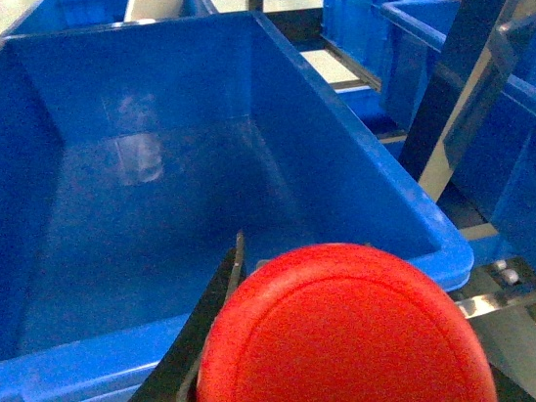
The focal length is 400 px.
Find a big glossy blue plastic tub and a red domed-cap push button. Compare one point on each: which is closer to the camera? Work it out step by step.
Big glossy blue plastic tub: at (108, 164), depth ≈ 57.2 cm
Red domed-cap push button: at (340, 323), depth ≈ 5.8 cm
Compare the depths: 5.8 < 57.2
Closer: red domed-cap push button
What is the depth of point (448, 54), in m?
0.304
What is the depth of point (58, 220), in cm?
48.8
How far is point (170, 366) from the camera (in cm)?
6.4
